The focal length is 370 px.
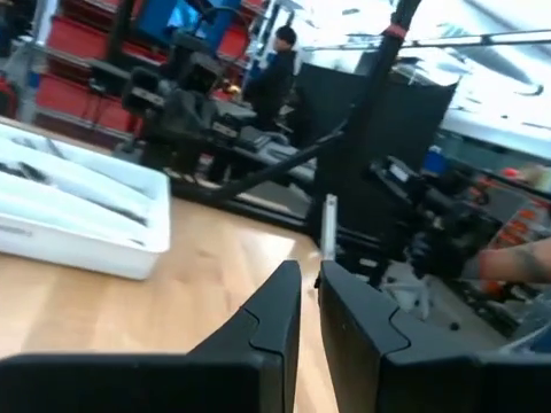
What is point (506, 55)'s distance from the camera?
4653 millimetres

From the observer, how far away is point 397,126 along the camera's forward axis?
10.134ft

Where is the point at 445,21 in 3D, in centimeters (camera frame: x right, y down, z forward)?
(216.7, -235.5, 467.9)

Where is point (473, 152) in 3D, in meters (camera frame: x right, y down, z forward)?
(2.666, -0.733, 4.950)

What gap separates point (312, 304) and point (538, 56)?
550.4cm

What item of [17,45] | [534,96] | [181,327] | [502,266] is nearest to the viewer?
[181,327]

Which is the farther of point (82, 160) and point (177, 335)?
point (82, 160)

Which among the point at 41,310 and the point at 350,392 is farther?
the point at 41,310

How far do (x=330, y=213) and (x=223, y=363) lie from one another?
2.459 feet

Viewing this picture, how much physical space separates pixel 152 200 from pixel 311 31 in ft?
16.39

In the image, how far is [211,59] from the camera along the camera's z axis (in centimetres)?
57.0

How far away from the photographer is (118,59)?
1.22 metres

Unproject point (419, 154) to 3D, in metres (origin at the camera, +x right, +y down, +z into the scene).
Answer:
(1.131, -0.409, 2.900)

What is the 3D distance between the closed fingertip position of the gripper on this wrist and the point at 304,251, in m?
0.62

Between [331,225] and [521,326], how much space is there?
9.939ft

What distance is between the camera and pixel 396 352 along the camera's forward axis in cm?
6.1

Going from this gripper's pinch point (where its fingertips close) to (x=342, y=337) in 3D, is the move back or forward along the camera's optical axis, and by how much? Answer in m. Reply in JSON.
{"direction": "back", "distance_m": 0.025}

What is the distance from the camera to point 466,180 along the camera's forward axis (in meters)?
0.78

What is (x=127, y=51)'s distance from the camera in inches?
49.04

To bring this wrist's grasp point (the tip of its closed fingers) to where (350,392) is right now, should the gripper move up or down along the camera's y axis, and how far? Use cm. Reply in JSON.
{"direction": "down", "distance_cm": 2.1}

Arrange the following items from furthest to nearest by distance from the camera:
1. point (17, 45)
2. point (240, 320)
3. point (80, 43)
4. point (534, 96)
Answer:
point (534, 96), point (17, 45), point (80, 43), point (240, 320)

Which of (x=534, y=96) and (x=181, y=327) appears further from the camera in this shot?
(x=534, y=96)

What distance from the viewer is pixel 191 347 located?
361 millimetres

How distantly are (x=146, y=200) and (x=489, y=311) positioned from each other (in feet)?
12.04

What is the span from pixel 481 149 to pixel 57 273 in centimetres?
546.7

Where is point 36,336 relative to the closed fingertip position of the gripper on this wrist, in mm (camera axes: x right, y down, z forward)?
(-208, 87, 195)

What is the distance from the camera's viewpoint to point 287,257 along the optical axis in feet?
2.15
